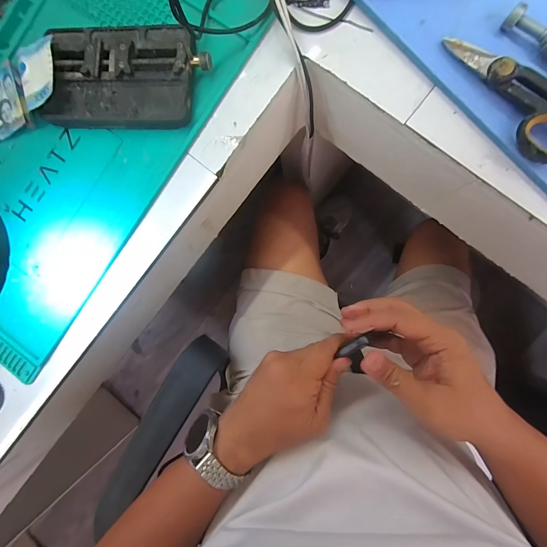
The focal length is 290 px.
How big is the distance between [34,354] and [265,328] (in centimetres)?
26.9

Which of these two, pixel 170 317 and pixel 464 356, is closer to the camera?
pixel 464 356

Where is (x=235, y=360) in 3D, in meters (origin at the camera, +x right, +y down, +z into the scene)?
(-0.062, 0.140, 0.460)

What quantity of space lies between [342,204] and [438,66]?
78.2 centimetres

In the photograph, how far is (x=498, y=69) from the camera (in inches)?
9.08

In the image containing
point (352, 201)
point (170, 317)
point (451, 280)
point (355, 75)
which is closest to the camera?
point (355, 75)

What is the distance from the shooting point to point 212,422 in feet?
0.932

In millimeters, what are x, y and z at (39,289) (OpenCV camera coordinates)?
(-236, 16, 289)

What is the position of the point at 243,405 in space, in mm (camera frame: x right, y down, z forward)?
(-29, 129, 279)

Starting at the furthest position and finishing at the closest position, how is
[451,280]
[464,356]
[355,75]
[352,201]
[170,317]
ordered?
[170,317] → [352,201] → [451,280] → [355,75] → [464,356]

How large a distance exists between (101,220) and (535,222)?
403 millimetres

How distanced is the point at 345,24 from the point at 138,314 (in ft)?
1.219

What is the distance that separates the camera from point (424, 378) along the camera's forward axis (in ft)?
0.783

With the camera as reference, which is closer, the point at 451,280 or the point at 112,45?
the point at 112,45

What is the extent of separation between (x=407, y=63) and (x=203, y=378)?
1.375ft

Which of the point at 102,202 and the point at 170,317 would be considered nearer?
the point at 102,202

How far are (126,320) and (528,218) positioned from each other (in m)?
0.411

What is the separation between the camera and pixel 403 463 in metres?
0.265

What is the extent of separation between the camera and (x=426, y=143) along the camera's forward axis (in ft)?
0.856

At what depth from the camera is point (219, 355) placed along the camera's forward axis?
0.425m

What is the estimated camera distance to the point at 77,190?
29.0 centimetres

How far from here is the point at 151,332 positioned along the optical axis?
3.531 ft

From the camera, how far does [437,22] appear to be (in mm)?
248
